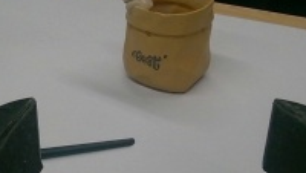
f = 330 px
I want to know how far the pot at x=169, y=40 is from the camera. Tell me briefly. About 287 mm from the camera.
For pixel x=245, y=95 and the pencil at x=86, y=149, whose distance to the camera is larger? Tell me briefly. Pixel x=245, y=95 lies farther out.
Find the depth of pixel x=106, y=166. Tell me briefly. Roughly 240 mm from the viewpoint.
Depth to pixel x=68, y=132, please. Tell me briefly. Around 273 mm.
the depth at pixel x=264, y=19? Tell me briefly. About 524 mm from the camera.
Which would the camera see as farther away: pixel x=241, y=34 or pixel x=147, y=143? Tell me briefly. Pixel x=241, y=34 is more distant.
What's the camera depth reading for pixel x=187, y=134? Tell me briefly. About 269 mm from the camera.
How far from pixel x=241, y=34 is the pot at x=169, y=40? Tell me briefly. It's about 173 mm.
